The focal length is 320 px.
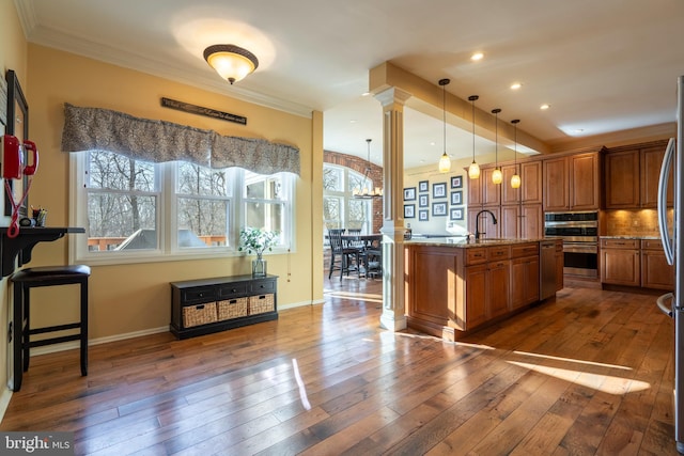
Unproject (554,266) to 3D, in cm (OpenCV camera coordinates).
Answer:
(299, 54, 455)

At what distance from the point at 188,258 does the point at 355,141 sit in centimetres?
451

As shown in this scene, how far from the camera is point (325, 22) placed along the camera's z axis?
2.68 meters

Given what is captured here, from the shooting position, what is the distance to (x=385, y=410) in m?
1.91

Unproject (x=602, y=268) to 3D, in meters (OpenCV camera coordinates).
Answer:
(4.37, 0.68, 5.42)

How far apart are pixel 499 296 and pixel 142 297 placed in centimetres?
370

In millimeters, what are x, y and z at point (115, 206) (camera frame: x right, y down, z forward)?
(-2213, -209, 3158)

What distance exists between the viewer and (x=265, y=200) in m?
4.22

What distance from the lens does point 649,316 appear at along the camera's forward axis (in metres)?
3.83

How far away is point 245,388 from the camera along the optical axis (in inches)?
86.0

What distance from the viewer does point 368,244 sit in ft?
22.7

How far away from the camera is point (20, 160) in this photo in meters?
1.79

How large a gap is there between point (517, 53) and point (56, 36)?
4232mm

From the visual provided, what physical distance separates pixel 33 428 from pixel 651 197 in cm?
788

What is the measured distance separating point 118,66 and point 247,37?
1.33 meters

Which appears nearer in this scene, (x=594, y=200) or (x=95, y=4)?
(x=95, y=4)

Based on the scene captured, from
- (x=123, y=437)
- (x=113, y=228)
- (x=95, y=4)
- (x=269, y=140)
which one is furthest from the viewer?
(x=269, y=140)

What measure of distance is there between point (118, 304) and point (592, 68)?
5531 millimetres

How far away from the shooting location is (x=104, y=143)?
9.63ft

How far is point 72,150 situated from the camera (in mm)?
2811

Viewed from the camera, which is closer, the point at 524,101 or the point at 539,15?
the point at 539,15

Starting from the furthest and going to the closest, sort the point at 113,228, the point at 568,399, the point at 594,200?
1. the point at 594,200
2. the point at 113,228
3. the point at 568,399

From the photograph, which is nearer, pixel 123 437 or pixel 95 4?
pixel 123 437
